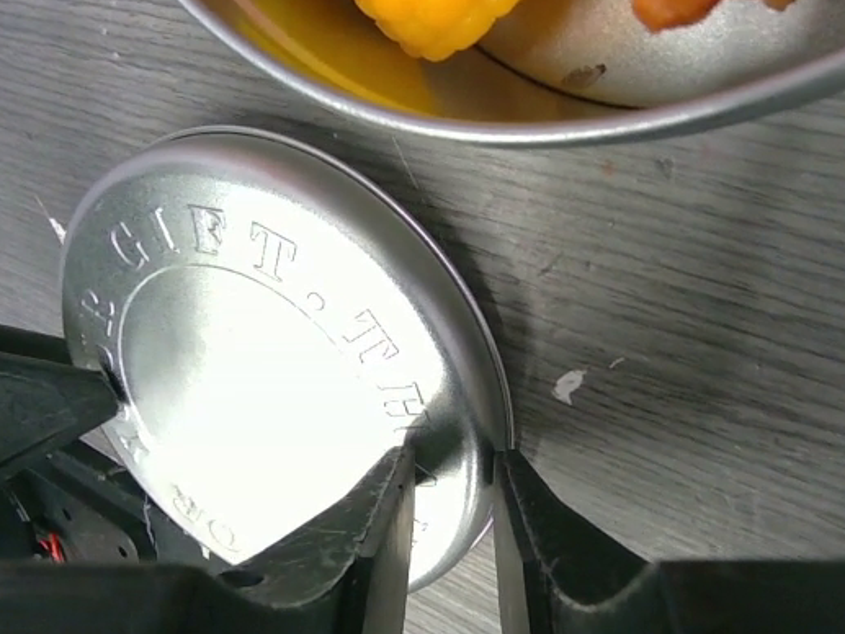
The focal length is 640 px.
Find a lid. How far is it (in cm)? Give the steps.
Location: (280, 329)
Edge pixels: (132, 160), (445, 570)
Span in the image = √((445 − 132)² + (570 − 160)²) = 516 px
Physical span ≈ 12.4 cm
Distance = focal length × physical span ÷ span in the image = 640 × 12.4 ÷ 516 = 15.4 cm
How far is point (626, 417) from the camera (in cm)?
13.9
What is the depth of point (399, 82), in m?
0.086
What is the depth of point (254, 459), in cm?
17.5
